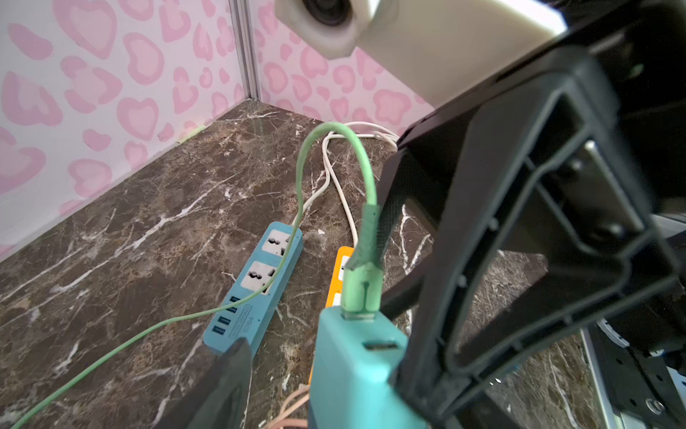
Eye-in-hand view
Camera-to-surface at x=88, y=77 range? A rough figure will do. Close to 14 inches.
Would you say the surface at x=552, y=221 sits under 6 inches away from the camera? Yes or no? Yes.
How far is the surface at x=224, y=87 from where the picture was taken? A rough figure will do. 23 inches from the camera.
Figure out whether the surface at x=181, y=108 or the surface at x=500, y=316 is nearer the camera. That would be the surface at x=500, y=316.
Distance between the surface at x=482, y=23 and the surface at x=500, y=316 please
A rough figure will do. Roughly 3 inches.
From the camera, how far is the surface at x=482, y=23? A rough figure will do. I'd estimate 3 inches.
